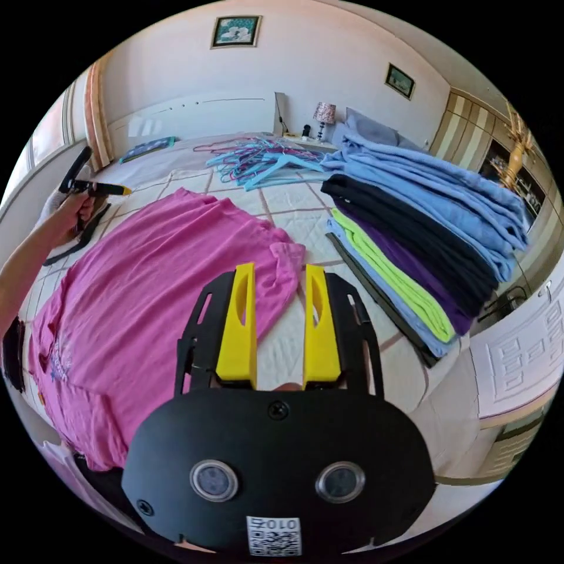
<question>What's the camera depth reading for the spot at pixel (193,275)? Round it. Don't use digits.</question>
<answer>Ten inches</answer>
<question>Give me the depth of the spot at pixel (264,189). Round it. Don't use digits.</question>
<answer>Nineteen inches</answer>
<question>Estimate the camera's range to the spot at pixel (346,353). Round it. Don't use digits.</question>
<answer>Three inches</answer>
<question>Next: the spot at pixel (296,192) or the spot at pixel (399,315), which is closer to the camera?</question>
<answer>The spot at pixel (399,315)</answer>
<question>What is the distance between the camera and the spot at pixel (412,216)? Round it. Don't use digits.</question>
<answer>Seven inches</answer>
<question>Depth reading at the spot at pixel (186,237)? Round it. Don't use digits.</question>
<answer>Twelve inches</answer>
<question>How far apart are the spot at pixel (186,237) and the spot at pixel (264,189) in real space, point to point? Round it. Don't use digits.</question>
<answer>Twelve inches</answer>
